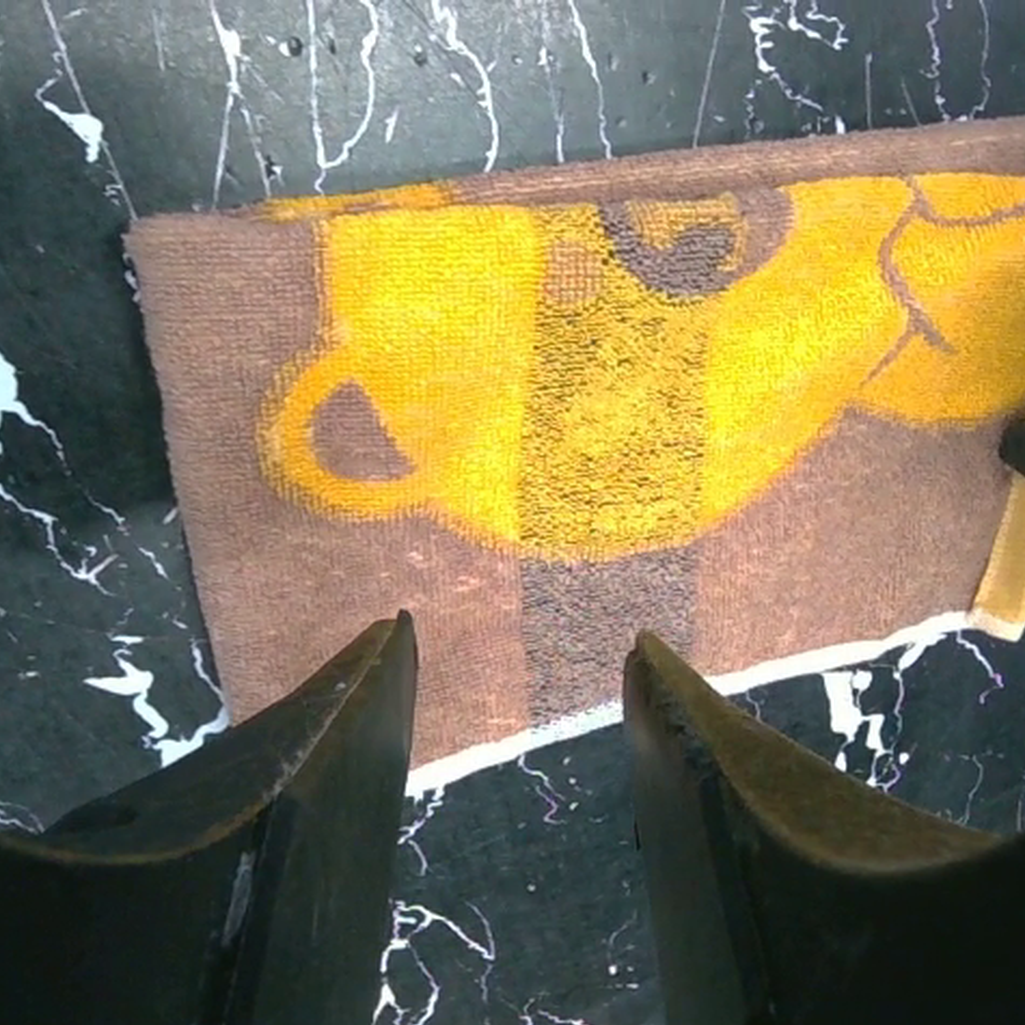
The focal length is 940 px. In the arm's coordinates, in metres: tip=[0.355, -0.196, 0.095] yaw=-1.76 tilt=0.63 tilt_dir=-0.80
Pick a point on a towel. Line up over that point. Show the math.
Towel: at (598, 400)
Going straight down, the gripper lands at: (409, 515)
Offset right in the picture ≈ 0.041 m
Offset up in the picture ≈ 0.023 m
Picture right, in the arm's axes = (cos(yaw), sin(yaw)) = (cos(-1.76), sin(-1.76)) = (-0.188, -0.982)
Picture up, in the arm's axes = (-sin(yaw), cos(yaw)) = (0.982, -0.188)
Move = offset right · picture right + offset up · picture up = 0.041 · (-0.188, -0.982) + 0.023 · (0.982, -0.188) = (0.015, -0.045) m
Goal = tip + move = (0.355, -0.196) + (0.015, -0.045) = (0.370, -0.241) m
Length of the move = √(0.015² + (-0.045)²) = 0.047 m
Lined up before the move (within 0.02 m)? 0.047 ≥ 0.02, so no
